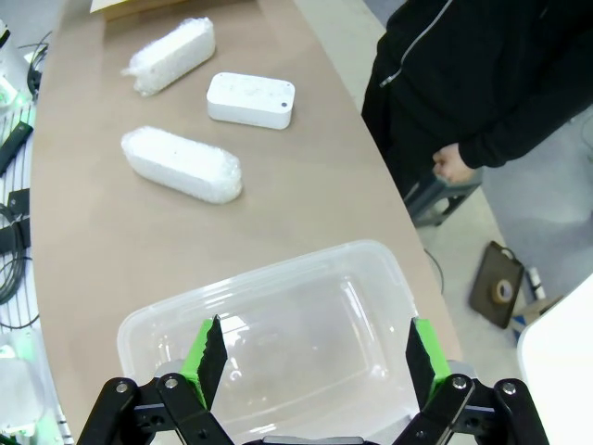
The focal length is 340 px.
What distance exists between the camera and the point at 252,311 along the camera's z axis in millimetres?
441

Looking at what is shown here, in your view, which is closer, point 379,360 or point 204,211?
point 379,360

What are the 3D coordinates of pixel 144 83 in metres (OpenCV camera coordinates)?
(-0.260, -0.247, 0.494)

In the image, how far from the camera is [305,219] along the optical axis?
0.492 meters

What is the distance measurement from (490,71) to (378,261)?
369mm

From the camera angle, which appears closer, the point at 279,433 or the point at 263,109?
the point at 279,433

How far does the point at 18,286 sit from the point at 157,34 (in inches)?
23.68

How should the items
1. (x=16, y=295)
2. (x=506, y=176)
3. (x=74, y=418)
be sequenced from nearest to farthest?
(x=74, y=418), (x=16, y=295), (x=506, y=176)

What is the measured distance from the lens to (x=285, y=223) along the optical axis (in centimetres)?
48.5

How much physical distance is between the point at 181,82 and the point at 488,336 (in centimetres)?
163.3

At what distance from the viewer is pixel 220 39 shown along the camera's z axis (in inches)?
23.31

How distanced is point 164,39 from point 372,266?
1.628 ft

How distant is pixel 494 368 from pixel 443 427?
5.585 ft

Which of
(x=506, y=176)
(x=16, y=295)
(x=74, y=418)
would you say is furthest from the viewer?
(x=506, y=176)

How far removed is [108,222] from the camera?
449 mm

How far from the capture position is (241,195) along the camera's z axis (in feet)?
1.610

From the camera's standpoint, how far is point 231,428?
0.385m

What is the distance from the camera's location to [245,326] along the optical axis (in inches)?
17.05

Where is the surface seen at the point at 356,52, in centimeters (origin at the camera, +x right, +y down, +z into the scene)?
(36.5, -109.2, 186.0)

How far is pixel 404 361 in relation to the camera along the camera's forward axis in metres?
0.430

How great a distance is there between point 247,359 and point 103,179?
13.85 inches

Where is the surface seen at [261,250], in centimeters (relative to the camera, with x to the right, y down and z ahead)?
(-4.9, 3.0, 46.8)

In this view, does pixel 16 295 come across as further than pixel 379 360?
Yes
